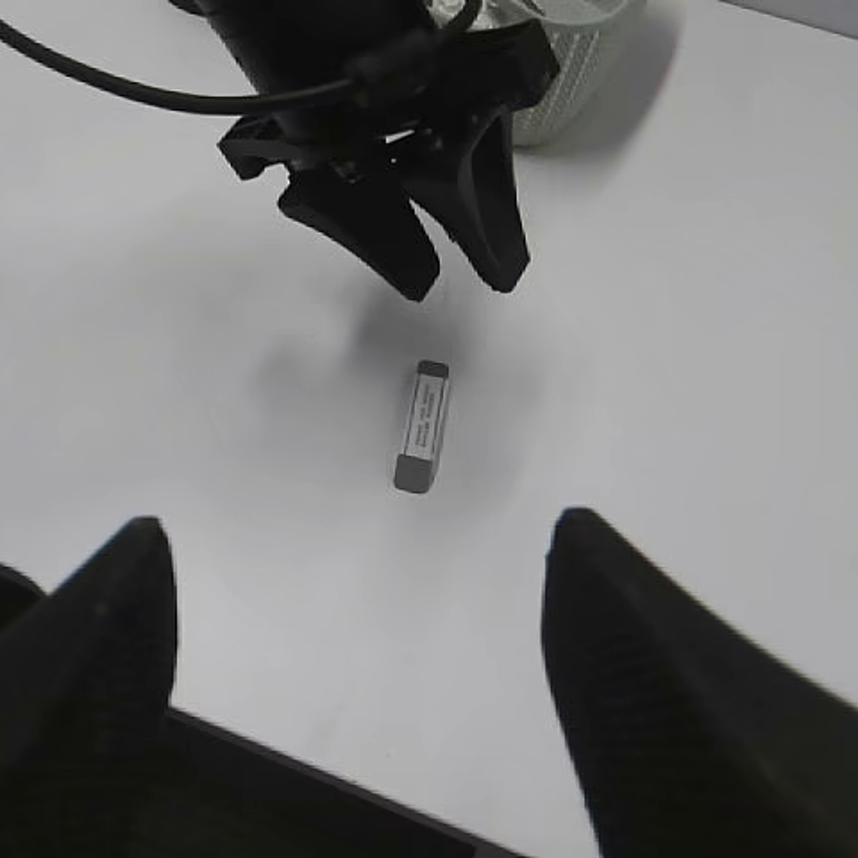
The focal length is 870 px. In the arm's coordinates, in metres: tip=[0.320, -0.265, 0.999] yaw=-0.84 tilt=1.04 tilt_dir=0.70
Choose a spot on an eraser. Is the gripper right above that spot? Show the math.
Eraser: at (417, 463)
Where the gripper would land: (325, 845)
Gap right in the image: about 0.037 m
Gap up in the image: about 0.144 m
Image right, in the arm's axes = (cos(yaw), sin(yaw)) = (cos(-0.84), sin(-0.84)) = (0.667, -0.745)
Image up, in the arm's axes = (-sin(yaw), cos(yaw)) = (0.745, 0.667)
Move = gap right * image right + gap up * image up = 0.037 * (0.667, -0.745) + 0.144 * (0.745, 0.667) = (0.132, 0.068) m
Target = tip + move = (0.320, -0.265) + (0.132, 0.068) = (0.452, -0.197) m
Distance to move = sqrt(0.132^2 + 0.068^2) = 0.148 m
Lined up (within 0.02 m)? 0.148 >= 0.02, so no
